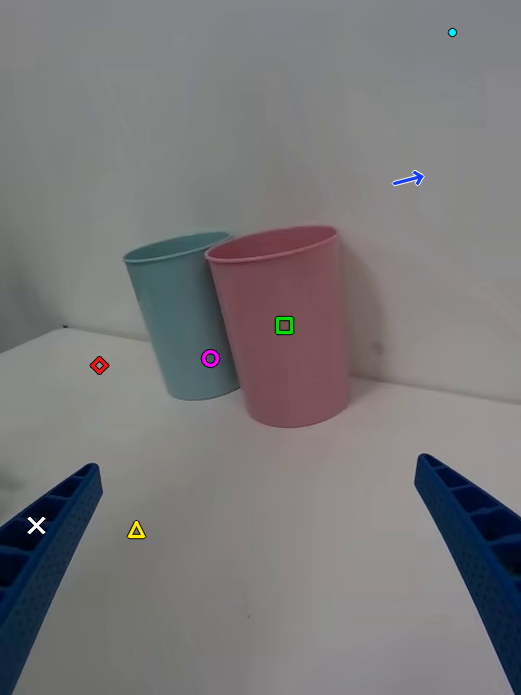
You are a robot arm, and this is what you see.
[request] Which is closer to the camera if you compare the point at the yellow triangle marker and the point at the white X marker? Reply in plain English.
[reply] In the comparison between the point at the yellow triangle marker and the point at the white X marker, the closer to the camera is the point at the white X marker.
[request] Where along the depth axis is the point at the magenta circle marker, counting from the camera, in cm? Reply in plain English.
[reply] From the viewpoint of this photo, the point at the magenta circle marker is 62.6 cm away.
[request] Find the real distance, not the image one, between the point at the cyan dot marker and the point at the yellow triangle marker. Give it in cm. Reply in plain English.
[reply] The estimated distance from the point at the yellow triangle marker to the point at the cyan dot marker is 57.0 cm.
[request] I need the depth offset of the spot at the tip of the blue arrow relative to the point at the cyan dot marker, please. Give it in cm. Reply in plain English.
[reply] How much farther the spot at the tip of the blue arrow is than the point at the cyan dot marker from the camera: 7.0 cm.
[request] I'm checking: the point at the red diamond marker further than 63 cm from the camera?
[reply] Yes
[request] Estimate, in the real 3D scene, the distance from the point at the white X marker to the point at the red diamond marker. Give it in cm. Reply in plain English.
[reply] Measured point to point, the point at the white X marker and the point at the red diamond marker are 76.8 cm apart.
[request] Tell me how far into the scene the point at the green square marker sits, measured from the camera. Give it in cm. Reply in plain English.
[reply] Measured from the camera, the point at the green square marker is 47.9 cm away.
